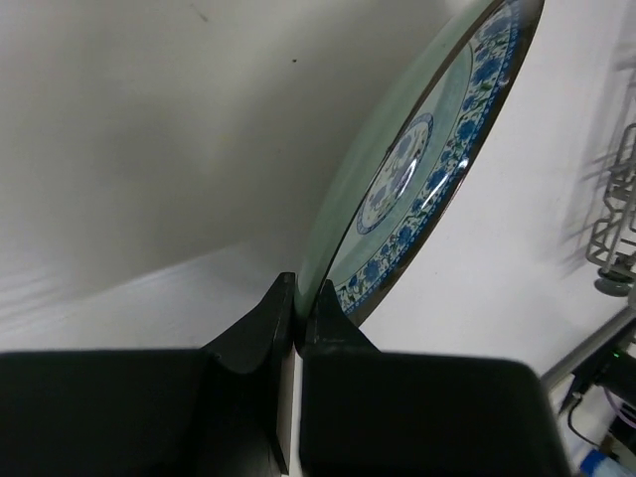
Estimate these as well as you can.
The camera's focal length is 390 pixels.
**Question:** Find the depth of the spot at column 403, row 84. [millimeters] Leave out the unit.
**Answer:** 110

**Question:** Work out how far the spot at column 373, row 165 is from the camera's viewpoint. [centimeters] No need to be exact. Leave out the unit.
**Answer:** 11

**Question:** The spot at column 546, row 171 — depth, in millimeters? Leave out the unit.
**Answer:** 271

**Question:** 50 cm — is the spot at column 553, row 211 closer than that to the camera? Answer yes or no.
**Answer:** Yes

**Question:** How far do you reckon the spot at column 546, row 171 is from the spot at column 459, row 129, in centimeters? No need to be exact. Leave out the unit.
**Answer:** 15

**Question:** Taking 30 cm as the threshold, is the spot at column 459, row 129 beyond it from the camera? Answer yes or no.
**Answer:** No

